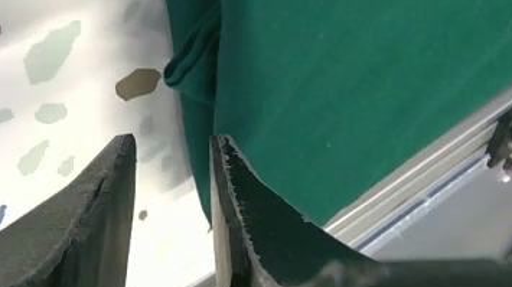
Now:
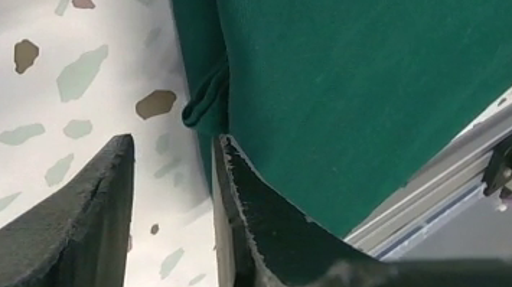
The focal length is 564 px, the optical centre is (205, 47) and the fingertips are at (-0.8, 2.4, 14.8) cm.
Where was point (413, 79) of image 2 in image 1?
[419, 52]
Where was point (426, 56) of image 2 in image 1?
[433, 27]
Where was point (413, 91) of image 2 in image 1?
[418, 65]
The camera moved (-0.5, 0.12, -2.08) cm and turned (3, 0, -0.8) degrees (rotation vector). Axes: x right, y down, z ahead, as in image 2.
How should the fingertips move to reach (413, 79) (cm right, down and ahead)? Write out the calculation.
In image 1: (419, 52)
Lens distortion: small
With the camera's turn undone = (419, 52) rotated by (-3, 0, 0.8) degrees = (419, 85)
Disparity in x = 419 - 413 = 6 px, too small to triangulate
Depth by eye ~ 24.6 cm
Right of the camera = (x - centre x) * depth / focal length = (413 - 205) * 24.6 / 564 = 9.1 cm
Down from the camera = (y - centre y) * depth / focal length = (79 - 47) * 24.6 / 564 = 1.4 cm
Offset = (right, down, depth) - fingertips = (9.1, 1.4, 24.6) - (-0.8, 2.4, 14.8) = (9.9, -1.0, 9.8) cm
Would closing now pinch that exact spot? no
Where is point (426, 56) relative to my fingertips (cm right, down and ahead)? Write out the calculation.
In image 1: (433, 27)
Lens distortion: small
With the camera's turn undone = (433, 27) rotated by (-3, 0, 0.8) degrees = (433, 60)
Disparity in x = 433 - 426 = 7 px, too small to triangulate
Depth by eye ~ 24.3 cm
Right of the camera = (x - centre x) * depth / focal length = (426 - 205) * 24.3 / 564 = 9.5 cm
Down from the camera = (y - centre y) * depth / focal length = (56 - 47) * 24.3 / 564 = 0.4 cm
Offset = (right, down, depth) - fingertips = (9.5, 0.4, 24.3) - (-0.8, 2.4, 14.8) = (10.3, -2.0, 9.5) cm
Would closing now pinch that exact spot? no
